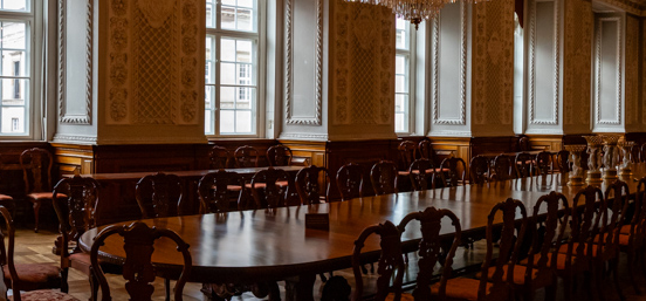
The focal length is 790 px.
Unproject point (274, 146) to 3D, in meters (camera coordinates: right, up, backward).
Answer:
(-0.54, 0.04, -9.14)

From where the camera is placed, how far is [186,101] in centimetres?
807

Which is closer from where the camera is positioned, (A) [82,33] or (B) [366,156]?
(A) [82,33]

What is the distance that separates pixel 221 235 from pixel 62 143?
4.59m

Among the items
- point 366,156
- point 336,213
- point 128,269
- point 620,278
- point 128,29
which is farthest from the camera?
point 366,156

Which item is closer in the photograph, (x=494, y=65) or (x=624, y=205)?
(x=624, y=205)

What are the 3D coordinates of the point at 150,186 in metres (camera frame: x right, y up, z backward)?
(-1.07, -0.22, -5.11)

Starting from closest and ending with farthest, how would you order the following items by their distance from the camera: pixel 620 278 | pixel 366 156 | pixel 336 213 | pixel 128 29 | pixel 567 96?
pixel 336 213 < pixel 620 278 < pixel 128 29 < pixel 366 156 < pixel 567 96

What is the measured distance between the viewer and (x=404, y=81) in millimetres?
12042

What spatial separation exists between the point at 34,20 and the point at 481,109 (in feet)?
20.8

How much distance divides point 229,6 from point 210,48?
587mm

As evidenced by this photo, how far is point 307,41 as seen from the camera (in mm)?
9370

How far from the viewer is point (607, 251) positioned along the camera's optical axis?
482 centimetres

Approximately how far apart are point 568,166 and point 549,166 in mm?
235

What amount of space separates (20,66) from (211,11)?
2.25 metres

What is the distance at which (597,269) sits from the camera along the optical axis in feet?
15.4

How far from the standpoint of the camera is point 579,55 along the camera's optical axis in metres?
14.6

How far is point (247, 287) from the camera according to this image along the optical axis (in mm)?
4316

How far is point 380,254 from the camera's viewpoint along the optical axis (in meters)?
3.20

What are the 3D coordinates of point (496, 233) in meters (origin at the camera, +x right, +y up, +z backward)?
(1.04, -0.50, -4.69)

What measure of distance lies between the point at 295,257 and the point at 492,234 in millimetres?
981

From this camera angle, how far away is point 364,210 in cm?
480

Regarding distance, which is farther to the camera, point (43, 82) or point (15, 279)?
point (43, 82)
